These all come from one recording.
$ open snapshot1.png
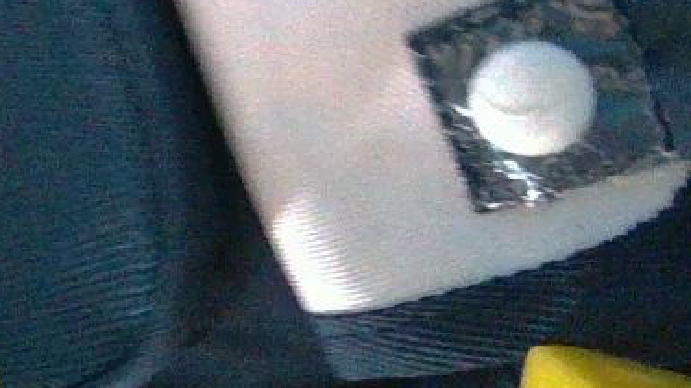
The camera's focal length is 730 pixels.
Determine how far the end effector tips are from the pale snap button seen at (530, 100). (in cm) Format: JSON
{"result_cm": 4.9}
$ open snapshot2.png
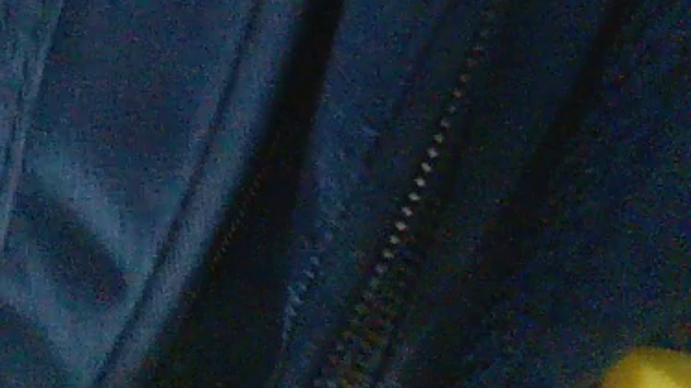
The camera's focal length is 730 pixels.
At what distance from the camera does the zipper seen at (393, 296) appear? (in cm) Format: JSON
{"result_cm": 9.5}
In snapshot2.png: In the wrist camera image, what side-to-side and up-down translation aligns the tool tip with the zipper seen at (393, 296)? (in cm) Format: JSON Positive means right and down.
{"right_cm": 1.8, "down_cm": -0.9}
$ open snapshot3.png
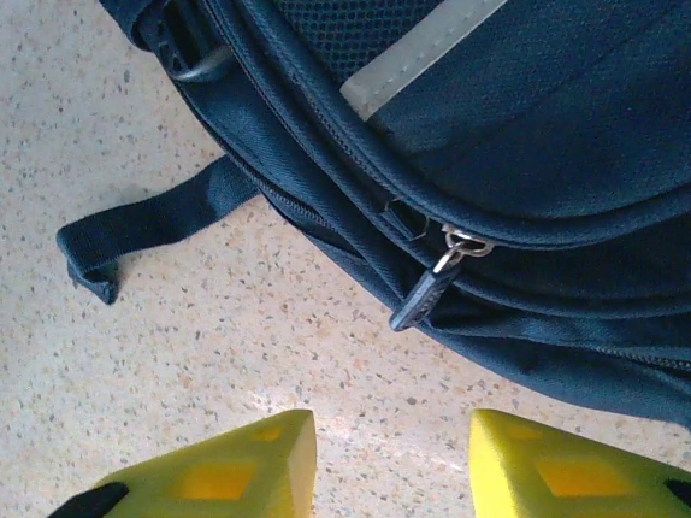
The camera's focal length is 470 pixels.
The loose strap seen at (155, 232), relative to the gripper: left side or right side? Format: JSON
{"result": "left"}
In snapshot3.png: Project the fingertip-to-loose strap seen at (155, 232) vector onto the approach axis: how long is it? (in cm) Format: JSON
{"result_cm": 12.6}
